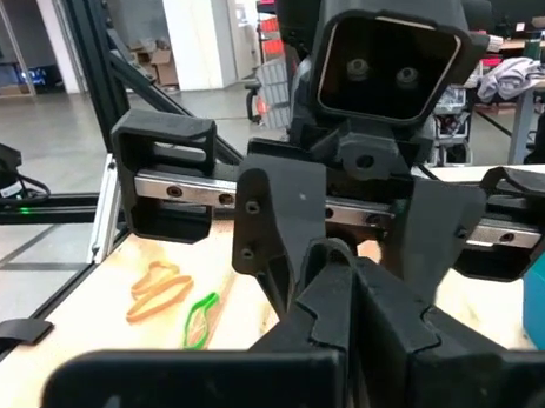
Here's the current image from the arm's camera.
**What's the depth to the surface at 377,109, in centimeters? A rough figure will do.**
Roughly 16 cm

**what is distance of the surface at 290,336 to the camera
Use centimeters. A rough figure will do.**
Roughly 6 cm

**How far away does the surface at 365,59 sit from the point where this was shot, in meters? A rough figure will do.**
Roughly 0.14 m

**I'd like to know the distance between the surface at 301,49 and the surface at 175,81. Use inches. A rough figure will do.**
Roughly 210 in

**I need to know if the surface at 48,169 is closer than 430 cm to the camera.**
Yes

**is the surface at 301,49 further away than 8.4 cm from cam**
Yes

